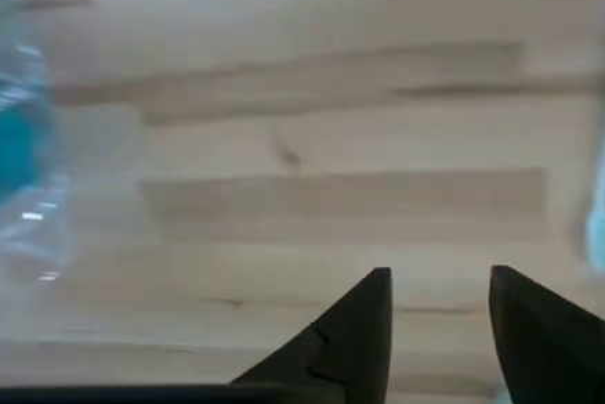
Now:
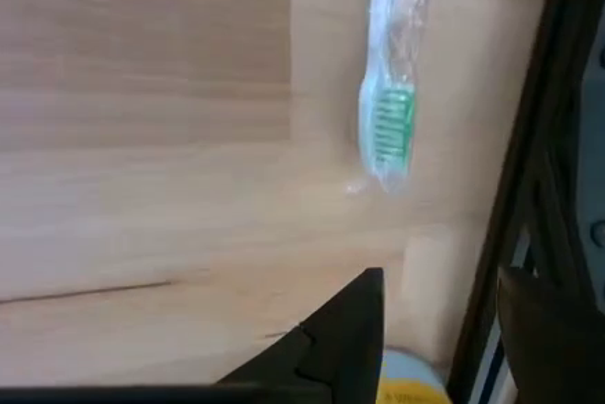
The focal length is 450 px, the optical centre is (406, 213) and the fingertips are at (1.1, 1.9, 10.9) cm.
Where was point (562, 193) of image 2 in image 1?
out of view
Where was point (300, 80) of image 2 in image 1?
[549, 213]
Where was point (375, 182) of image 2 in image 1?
[596, 271]
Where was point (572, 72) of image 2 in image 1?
out of view
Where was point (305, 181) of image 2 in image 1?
[549, 266]
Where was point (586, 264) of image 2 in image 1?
out of view
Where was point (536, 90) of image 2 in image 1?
out of view
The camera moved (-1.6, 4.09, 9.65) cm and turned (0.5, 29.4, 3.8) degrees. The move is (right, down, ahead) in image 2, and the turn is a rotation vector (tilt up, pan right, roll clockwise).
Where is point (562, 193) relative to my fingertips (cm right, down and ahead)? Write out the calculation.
Match in image 1: out of view, so can't triangulate
Depth by eye ≈ 15.1 cm
Right of the camera = (x − centre x) × depth / focal length = (562 − 406) × 15.1 / 450 = 5.2 cm
Down from the camera = (y − centre y) × depth / focal length = (193 − 213) × 15.1 / 450 = -0.7 cm
From the fingertips = (right, down, depth) − fingertips = (5.2, -0.7, 15.1) − (1.1, 1.9, 10.9) = (4.1, -2.6, 4.2) cm
Between the fingers? no
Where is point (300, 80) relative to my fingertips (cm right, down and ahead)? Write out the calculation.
Match in image 1: (549, 213)
Lens distortion: small
With the camera's turn undone = (549, 213) rotated by (-0.5, -29.4, -3.8) degrees = (312, 215)
Disparity in y = 215 − 80 = 135 px
Pixels from centre = 215 − 213 = 2 px
Depth = (focal length × move down − pixels from centre × move ahead) / disparity = (450 × 4.09 − 2 × 9.65) / 135 = (1840.5 − 19.3) / 135 = 1821.2 / 135 = 13.5 cm
Right of the camera = (x − centre x) × depth / focal length = (300 − 406) × 13.5 / 450 = -3.2 cm
Down from the camera = (y − centre y) × depth / focal length = (80 − 213) × 13.5 / 450 = -4.0 cm
From the fingertips = (right, down, depth) − fingertips = (-3.2, -4.0, 13.5) − (1.1, 1.9, 10.9) = (-4.3, -5.9, 2.6) cm
Between the fingers? no
